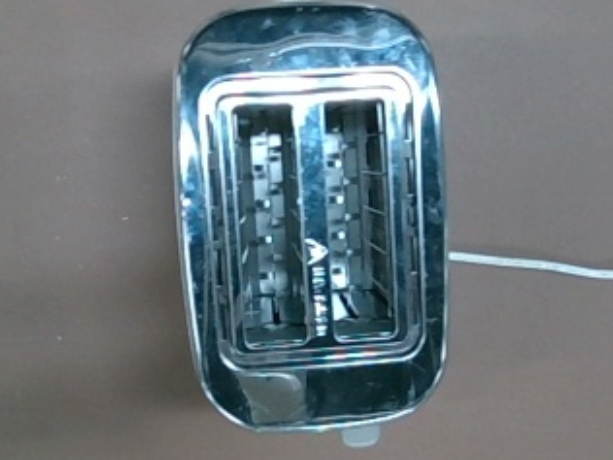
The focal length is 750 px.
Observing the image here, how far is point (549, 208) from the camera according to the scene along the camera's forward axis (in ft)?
2.040

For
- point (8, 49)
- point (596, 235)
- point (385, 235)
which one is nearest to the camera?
point (385, 235)

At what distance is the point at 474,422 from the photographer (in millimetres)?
634

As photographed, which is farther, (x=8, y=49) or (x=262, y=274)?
(x=8, y=49)

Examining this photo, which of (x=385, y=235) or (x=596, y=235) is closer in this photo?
(x=385, y=235)

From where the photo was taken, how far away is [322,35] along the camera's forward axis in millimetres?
421

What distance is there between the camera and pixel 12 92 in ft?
1.930

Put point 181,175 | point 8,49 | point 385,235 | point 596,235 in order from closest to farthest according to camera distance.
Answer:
point 181,175 < point 385,235 < point 8,49 < point 596,235

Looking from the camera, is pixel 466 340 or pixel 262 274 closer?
pixel 262 274

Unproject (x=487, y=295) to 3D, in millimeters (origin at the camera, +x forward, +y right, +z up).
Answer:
(625, 152, -55)

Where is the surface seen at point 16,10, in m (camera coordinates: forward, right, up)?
(0.583, -0.224, 0.170)

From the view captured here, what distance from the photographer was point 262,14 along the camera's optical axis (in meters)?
0.421

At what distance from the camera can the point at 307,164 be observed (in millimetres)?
427

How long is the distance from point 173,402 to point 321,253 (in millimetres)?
252

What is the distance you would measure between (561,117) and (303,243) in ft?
0.982

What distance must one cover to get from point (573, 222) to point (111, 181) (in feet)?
1.248

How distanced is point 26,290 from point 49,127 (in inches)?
5.15

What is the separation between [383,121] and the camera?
0.439 m

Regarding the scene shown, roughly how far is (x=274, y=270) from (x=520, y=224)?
0.226 m

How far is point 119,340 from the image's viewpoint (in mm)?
611

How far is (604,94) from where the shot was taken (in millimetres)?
616

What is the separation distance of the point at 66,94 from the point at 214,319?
0.258 m

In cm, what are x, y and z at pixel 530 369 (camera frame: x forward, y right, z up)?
(63.3, 19.1, -11.9)
